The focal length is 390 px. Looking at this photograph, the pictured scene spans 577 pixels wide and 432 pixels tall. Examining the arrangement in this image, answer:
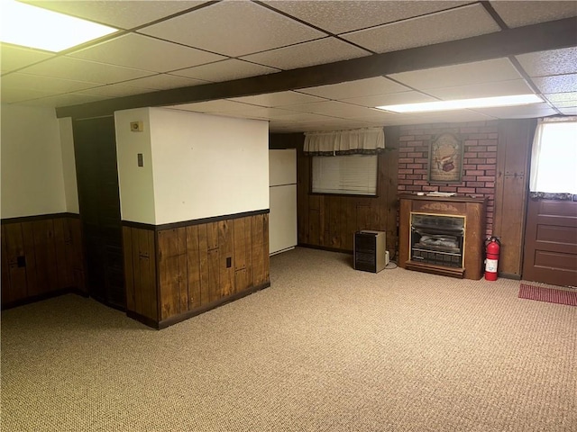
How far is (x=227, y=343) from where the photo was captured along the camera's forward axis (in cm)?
354

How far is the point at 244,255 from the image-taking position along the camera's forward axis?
4.70 m

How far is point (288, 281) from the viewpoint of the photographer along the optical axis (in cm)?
532

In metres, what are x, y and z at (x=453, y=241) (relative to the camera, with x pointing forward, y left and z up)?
(5.43, -2.28, -0.35)

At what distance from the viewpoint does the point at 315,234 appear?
7.21 metres

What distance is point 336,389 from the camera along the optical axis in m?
2.82

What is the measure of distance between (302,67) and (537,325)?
3407mm

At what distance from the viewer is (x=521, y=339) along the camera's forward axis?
11.6ft

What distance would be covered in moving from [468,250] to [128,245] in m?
4.25

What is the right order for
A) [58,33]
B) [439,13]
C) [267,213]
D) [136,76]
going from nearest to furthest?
[439,13]
[58,33]
[136,76]
[267,213]

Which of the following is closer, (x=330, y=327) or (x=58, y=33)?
(x=58, y=33)

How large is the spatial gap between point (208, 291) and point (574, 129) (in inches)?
183

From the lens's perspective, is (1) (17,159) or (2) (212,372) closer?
(2) (212,372)

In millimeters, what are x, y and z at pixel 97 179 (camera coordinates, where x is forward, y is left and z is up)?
(4293, 2083, 399)

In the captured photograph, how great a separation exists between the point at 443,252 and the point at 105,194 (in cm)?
439

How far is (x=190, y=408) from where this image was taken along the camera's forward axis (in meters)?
2.62

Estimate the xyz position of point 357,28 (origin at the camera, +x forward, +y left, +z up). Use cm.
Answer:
(164, -29, 78)

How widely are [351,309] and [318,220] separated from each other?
2966mm

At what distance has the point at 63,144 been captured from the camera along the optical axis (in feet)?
15.3

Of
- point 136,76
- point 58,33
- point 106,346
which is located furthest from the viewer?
point 106,346

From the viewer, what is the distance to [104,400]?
2.72 m

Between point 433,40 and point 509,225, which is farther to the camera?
point 509,225

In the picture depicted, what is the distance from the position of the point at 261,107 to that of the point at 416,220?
3.19 m
